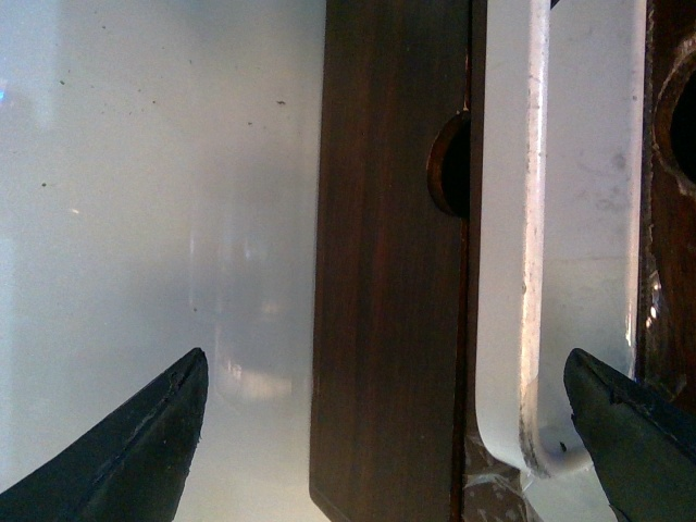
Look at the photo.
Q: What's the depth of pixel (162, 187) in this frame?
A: About 208mm.
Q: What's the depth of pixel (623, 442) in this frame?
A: About 83mm.
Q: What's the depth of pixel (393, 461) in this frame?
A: About 181mm.
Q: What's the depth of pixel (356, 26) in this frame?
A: About 217mm.
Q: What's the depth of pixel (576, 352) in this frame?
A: About 99mm.
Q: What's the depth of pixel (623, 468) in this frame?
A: About 83mm.
